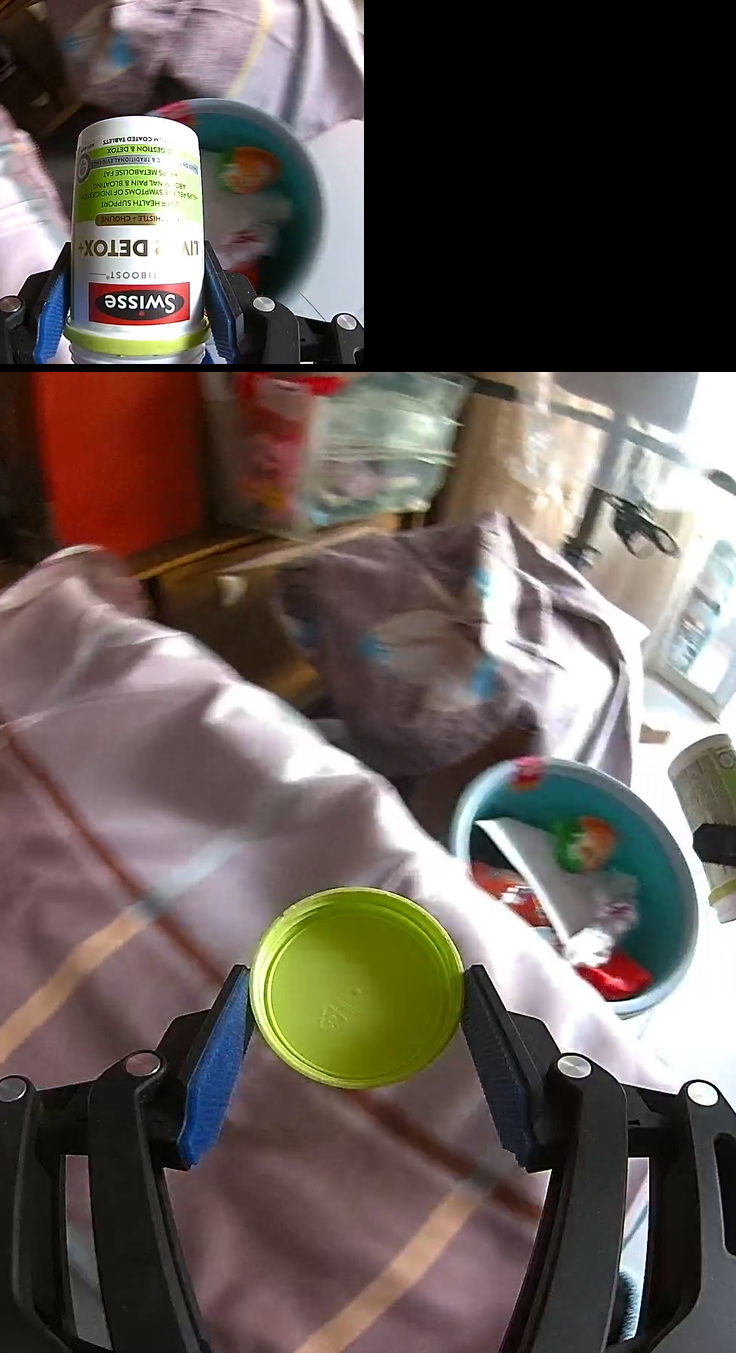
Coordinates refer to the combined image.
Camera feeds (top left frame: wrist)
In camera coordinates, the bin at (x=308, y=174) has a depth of 24.9 centimetres.
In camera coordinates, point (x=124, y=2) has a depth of 27.0 centimetres.
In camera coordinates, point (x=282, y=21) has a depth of 31.8 centimetres.
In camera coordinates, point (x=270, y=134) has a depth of 28.1 centimetres.
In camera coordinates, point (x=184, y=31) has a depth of 28.6 centimetres.
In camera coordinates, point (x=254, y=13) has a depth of 29.9 centimetres.
